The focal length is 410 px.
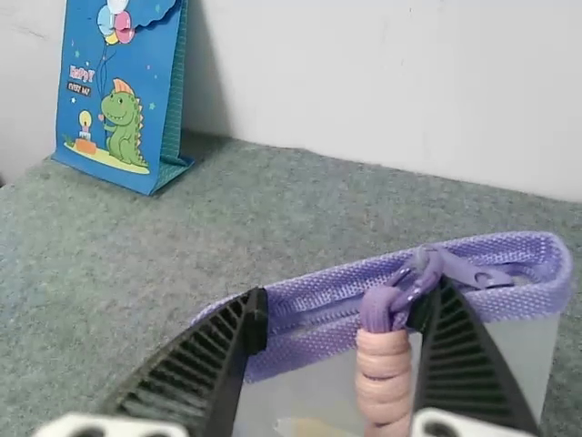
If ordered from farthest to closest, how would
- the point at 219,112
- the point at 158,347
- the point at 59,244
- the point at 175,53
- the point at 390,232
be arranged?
the point at 219,112, the point at 175,53, the point at 59,244, the point at 390,232, the point at 158,347

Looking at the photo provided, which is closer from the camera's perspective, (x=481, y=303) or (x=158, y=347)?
(x=481, y=303)

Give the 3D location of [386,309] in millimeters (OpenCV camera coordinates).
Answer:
(24, 26, 116)

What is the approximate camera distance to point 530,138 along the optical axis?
1.270 feet

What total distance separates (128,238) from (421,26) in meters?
0.33

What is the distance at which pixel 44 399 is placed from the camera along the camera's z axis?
29.1 centimetres

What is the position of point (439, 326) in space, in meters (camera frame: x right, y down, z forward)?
(0.035, 0.027, 0.102)

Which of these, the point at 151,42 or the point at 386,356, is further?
the point at 151,42

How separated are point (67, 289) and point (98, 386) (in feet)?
0.32

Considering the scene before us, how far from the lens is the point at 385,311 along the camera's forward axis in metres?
0.12

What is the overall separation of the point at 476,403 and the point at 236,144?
0.39m

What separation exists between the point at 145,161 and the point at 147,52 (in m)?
0.11

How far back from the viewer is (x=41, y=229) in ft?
1.29

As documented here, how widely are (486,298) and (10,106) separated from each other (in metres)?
0.63

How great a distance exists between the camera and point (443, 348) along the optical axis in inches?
3.75

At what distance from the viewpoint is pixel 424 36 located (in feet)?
1.25

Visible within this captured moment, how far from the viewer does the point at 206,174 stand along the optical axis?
414 millimetres

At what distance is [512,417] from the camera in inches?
2.93

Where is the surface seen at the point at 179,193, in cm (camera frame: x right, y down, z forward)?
(-11.8, -2.5, 40.2)

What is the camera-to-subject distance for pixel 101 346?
0.31 m

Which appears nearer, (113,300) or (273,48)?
(113,300)

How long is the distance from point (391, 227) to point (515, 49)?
188 millimetres

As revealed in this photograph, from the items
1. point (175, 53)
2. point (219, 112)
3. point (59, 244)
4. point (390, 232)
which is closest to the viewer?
point (390, 232)
